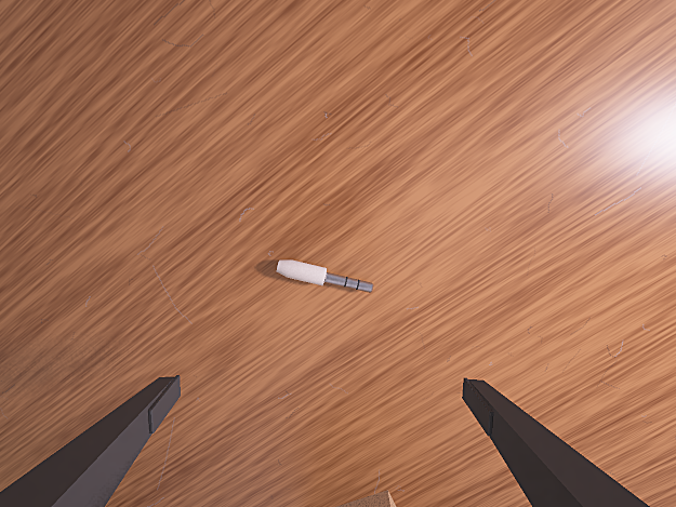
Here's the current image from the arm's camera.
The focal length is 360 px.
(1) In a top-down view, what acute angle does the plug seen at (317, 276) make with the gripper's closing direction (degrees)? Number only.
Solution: 13
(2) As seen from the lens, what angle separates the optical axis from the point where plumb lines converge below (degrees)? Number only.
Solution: 16
